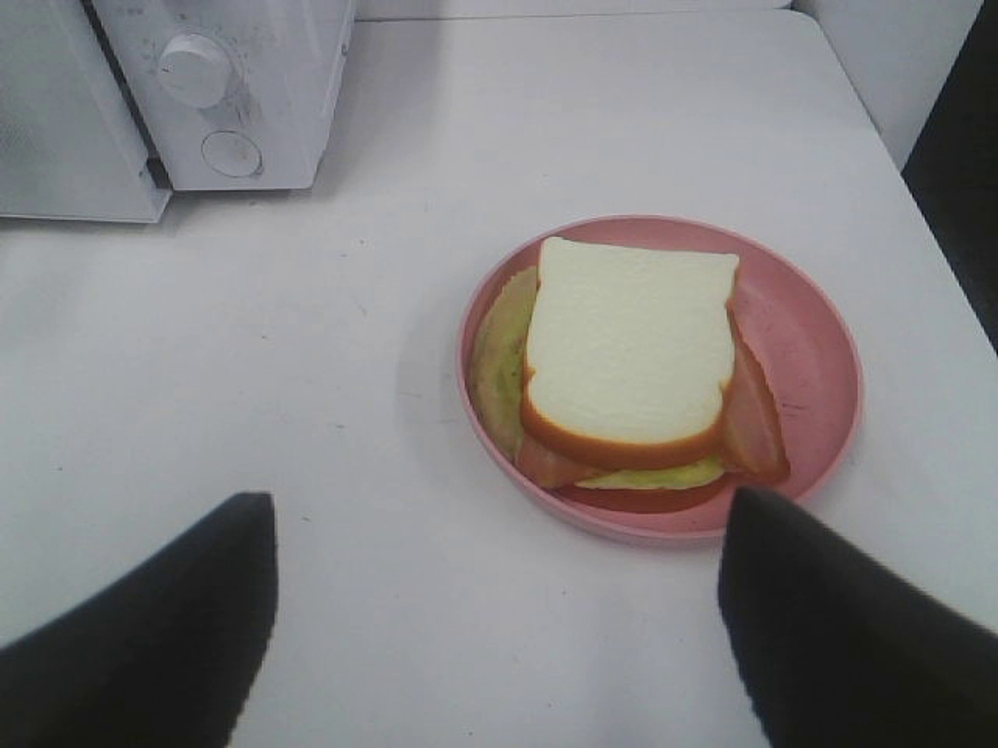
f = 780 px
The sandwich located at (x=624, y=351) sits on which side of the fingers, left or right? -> right
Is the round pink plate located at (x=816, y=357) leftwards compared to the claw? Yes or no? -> no
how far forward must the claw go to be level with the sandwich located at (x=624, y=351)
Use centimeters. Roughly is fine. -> 25
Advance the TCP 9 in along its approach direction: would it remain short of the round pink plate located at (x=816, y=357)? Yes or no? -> yes
